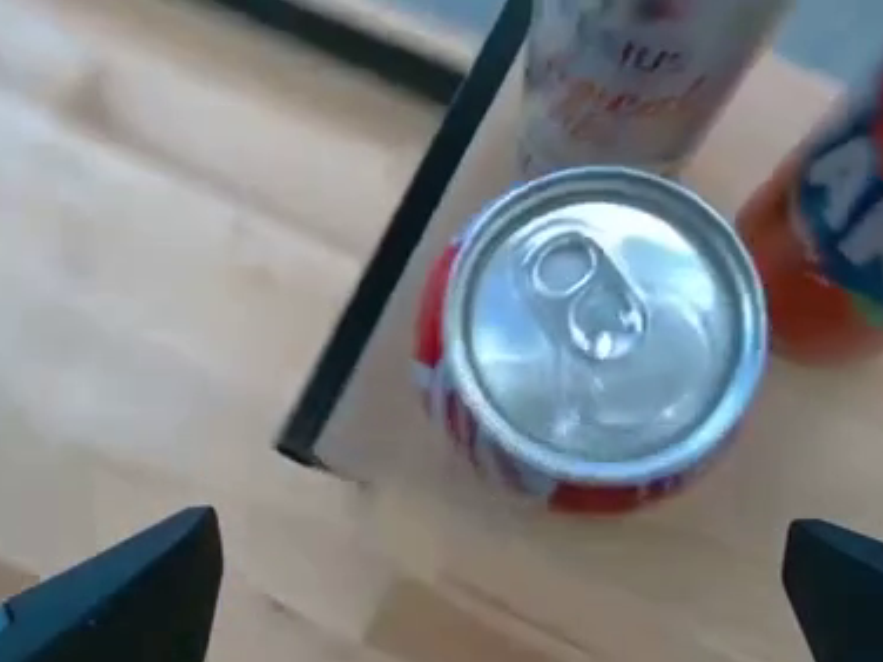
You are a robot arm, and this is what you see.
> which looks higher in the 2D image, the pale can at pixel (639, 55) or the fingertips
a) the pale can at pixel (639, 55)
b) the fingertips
a) the pale can at pixel (639, 55)
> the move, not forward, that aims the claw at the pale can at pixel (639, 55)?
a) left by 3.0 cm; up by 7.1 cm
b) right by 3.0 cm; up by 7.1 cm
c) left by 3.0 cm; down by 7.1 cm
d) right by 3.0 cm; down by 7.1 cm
b) right by 3.0 cm; up by 7.1 cm
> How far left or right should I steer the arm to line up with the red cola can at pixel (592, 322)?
Right by 1.4 cm.
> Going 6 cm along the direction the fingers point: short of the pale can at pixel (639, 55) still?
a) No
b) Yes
b) Yes
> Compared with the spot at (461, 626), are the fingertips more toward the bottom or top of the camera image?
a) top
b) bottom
a) top
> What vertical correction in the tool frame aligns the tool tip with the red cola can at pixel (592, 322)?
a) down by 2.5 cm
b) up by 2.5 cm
b) up by 2.5 cm
